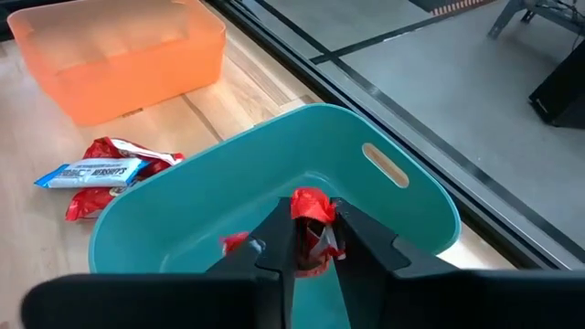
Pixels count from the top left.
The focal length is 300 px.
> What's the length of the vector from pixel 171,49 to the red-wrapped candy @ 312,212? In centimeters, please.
Best guess: 26.6 cm.
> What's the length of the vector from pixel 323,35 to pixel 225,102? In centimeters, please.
Best guess: 188.9 cm.
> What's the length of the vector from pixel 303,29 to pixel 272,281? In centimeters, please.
Best guess: 221.9 cm.
